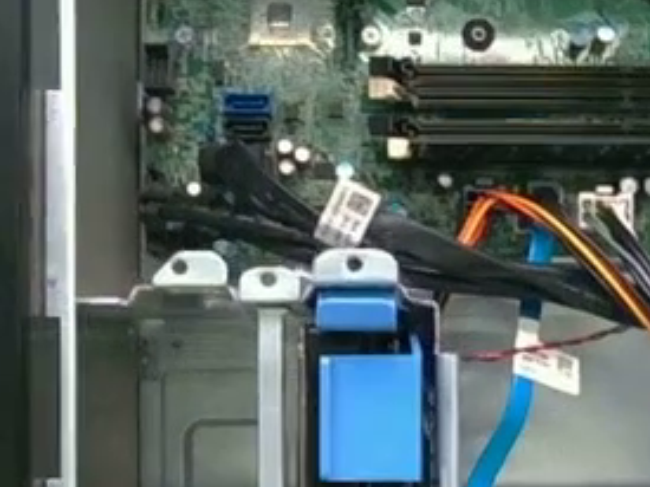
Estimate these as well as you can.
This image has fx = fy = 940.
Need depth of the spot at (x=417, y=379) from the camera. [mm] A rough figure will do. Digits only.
193
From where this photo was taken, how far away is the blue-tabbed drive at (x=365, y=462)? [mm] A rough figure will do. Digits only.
191
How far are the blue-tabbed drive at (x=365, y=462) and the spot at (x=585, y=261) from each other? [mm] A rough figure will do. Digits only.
125
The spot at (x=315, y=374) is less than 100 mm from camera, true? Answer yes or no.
No.
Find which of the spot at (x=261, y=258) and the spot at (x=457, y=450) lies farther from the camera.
spot at (x=261, y=258)
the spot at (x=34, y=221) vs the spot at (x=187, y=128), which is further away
spot at (x=187, y=128)
